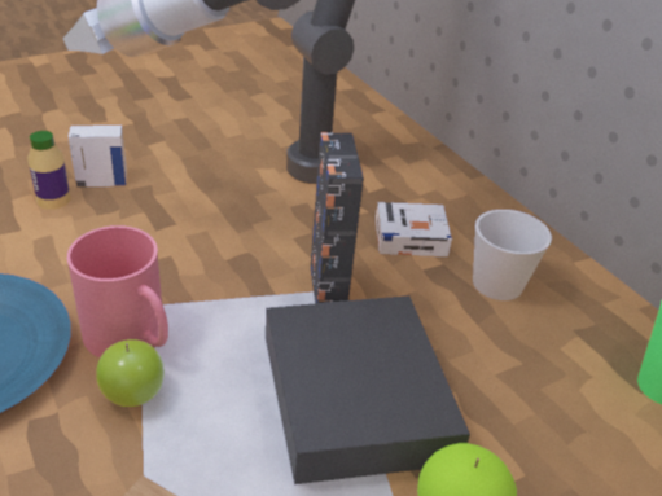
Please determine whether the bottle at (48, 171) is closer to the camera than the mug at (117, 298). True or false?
false

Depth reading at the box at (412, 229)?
about 94.5 centimetres

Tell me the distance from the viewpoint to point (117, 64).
about 133.5 centimetres

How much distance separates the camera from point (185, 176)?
about 105.8 centimetres

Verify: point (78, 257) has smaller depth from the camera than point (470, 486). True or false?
false

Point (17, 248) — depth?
about 90.3 centimetres

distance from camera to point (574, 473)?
about 70.9 centimetres

